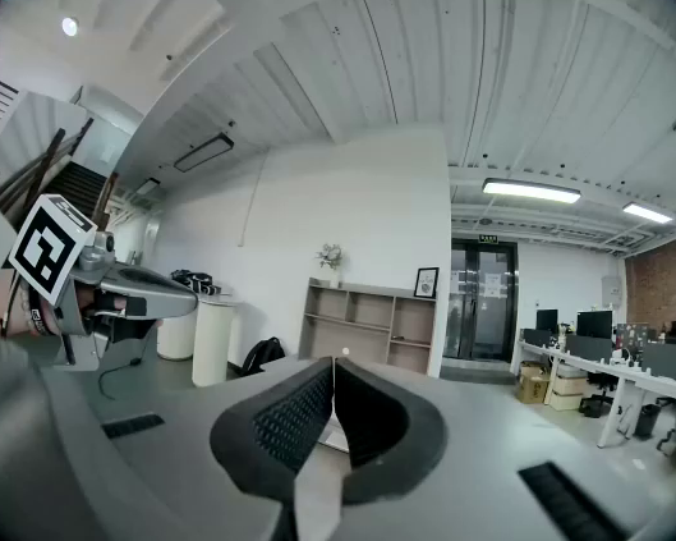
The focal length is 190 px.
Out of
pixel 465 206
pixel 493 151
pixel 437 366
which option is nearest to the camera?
pixel 437 366

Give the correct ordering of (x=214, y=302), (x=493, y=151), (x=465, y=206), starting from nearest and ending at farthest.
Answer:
(x=214, y=302) → (x=493, y=151) → (x=465, y=206)

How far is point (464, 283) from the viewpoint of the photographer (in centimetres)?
373.9

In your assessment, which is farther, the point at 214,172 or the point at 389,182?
the point at 214,172

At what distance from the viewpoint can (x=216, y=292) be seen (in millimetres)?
1782

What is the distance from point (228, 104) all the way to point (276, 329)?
241.9 cm

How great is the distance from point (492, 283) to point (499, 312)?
0.636 metres

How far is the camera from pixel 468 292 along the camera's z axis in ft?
12.092

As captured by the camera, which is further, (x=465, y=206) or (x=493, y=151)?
(x=465, y=206)

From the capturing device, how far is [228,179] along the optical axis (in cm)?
241.3

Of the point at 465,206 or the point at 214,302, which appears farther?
the point at 465,206

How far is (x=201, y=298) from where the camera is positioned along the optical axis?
1.480 meters

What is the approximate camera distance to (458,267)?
3833 mm

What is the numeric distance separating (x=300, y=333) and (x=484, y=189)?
232.6cm

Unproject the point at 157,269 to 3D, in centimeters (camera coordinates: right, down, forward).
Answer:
(-341.6, 1.5, 284.4)

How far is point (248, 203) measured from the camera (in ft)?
6.930

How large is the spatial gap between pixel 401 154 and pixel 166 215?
4453 millimetres

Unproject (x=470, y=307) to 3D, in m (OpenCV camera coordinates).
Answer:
(2.808, 0.805, 3.616)

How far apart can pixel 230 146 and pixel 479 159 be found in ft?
9.526

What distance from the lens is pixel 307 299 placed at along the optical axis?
1.470m

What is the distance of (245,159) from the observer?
236.1cm

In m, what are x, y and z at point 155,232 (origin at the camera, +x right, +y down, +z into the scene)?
(-4.056, -0.809, 3.239)

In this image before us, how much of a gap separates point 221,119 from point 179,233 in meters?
2.036
